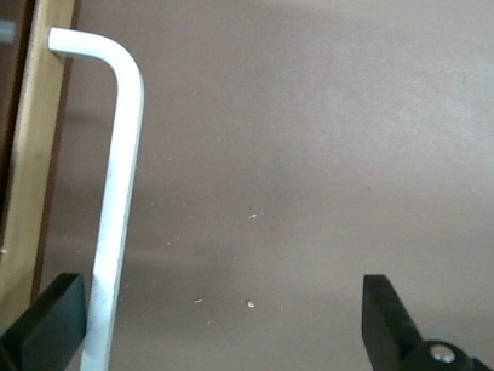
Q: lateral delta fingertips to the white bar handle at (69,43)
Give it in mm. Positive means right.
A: -47
